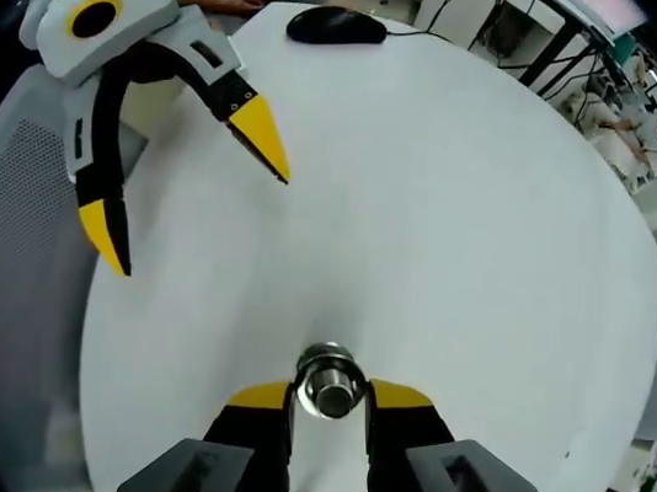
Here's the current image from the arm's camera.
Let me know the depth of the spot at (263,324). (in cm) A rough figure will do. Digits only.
16
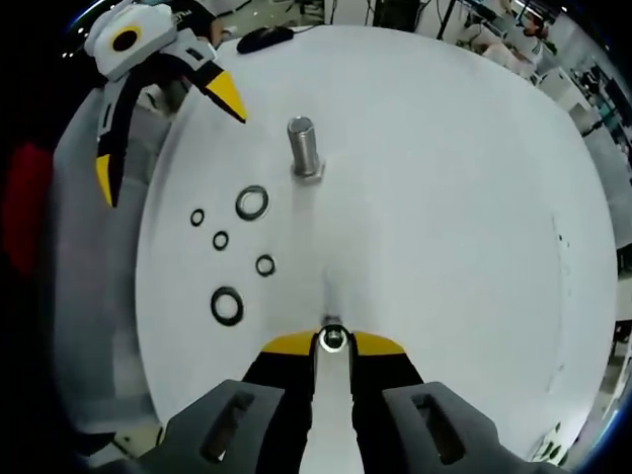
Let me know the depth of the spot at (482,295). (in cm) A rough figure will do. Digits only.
16
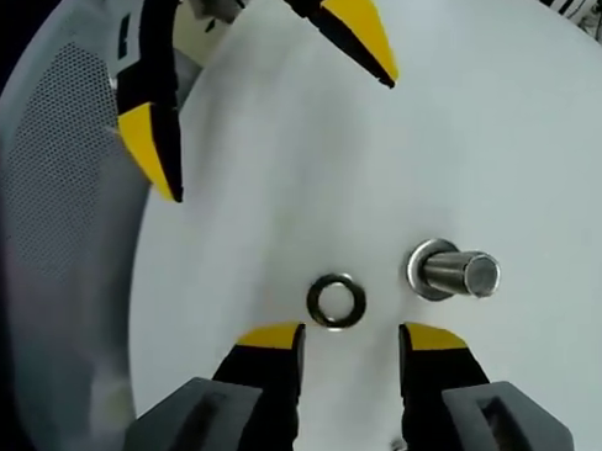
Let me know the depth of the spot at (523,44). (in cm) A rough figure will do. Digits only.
14
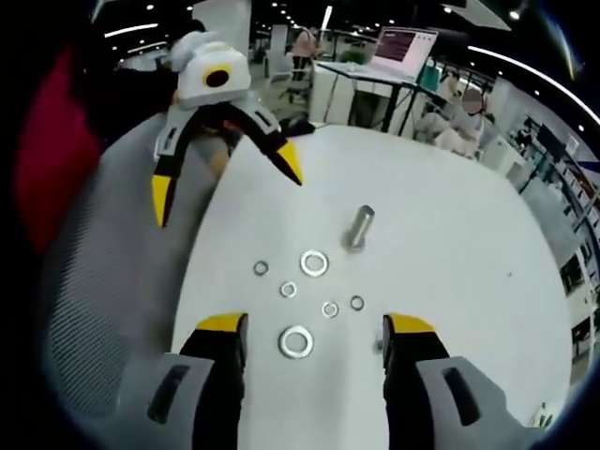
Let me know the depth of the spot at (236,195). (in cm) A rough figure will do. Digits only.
30
